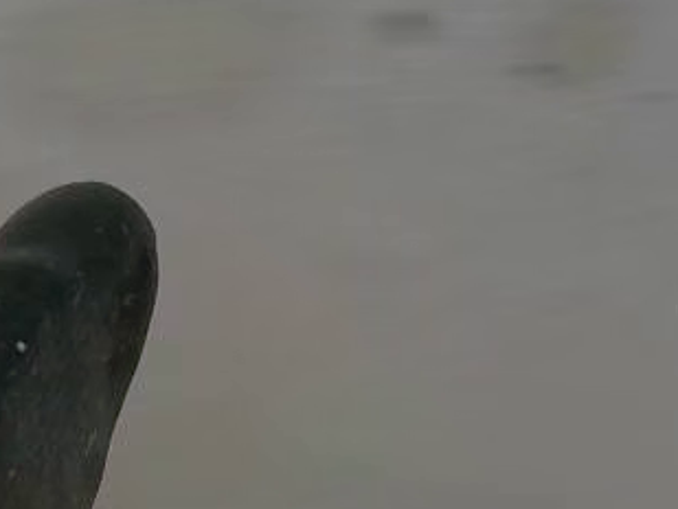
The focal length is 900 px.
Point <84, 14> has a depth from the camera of 9.4 in.
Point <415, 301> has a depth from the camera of 10.7 in.
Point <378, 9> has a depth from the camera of 9.0 in.
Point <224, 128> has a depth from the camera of 9.9 in.
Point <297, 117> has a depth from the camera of 9.7 in.
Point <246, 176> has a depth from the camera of 10.1 in.
